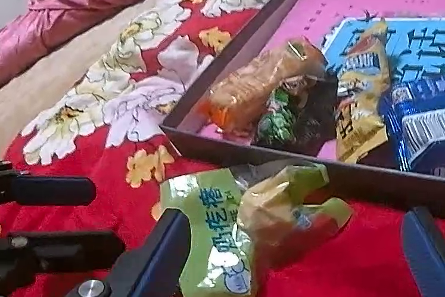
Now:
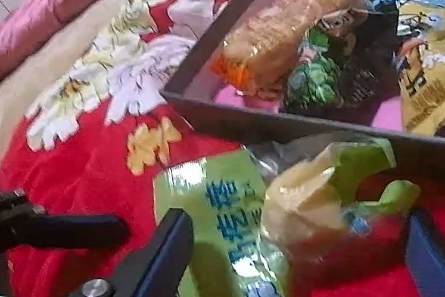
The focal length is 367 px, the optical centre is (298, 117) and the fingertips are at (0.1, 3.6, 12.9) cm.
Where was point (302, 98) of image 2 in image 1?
[268, 136]
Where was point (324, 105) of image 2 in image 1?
[283, 141]
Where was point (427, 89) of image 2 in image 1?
[353, 134]
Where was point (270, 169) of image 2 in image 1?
[242, 184]
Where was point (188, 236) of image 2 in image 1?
[185, 229]
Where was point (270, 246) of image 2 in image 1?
[242, 233]
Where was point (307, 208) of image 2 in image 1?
[269, 206]
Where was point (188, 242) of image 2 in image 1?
[185, 233]
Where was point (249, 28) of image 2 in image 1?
[230, 82]
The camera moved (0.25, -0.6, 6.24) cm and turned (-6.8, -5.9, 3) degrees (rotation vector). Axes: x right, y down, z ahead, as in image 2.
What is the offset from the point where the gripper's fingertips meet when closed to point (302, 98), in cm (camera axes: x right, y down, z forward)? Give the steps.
Same point in image 1: (268, 136)
Lens distortion: small
Corrected for the turn = (268, 136) rotated by (6.8, 5.9, -3) degrees = (306, 93)
Disparity in y = 93 - 98 = -5 px, too small to triangulate
Depth by eye ~ 13.4 cm
Right of the camera = (x - centre x) * depth / focal length = (302 - 298) * 13.4 / 367 = 0.1 cm
Down from the camera = (y - centre y) * depth / focal length = (98 - 117) * 13.4 / 367 = -0.7 cm
Offset = (right, down, depth) - fingertips = (0.1, -0.7, 13.4) - (0.1, 3.6, 12.9) = (0.0, -4.3, 0.5) cm
Between the fingers? no
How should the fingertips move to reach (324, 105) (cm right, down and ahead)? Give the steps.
Same point in image 1: (283, 141)
Lens distortion: small
Corrected for the turn = (283, 141) rotated by (6.8, 5.9, -3) degrees = (321, 97)
Disparity in y = 97 - 105 = -8 px, too small to triangulate
Depth by eye ~ 12.9 cm
Right of the camera = (x - centre x) * depth / focal length = (324 - 298) * 12.9 / 367 = 0.9 cm
Down from the camera = (y - centre y) * depth / focal length = (105 - 117) * 12.9 / 367 = -0.4 cm
Offset = (right, down, depth) - fingertips = (0.9, -0.4, 12.9) - (0.1, 3.6, 12.9) = (0.8, -4.0, 0.0) cm
Between the fingers? no
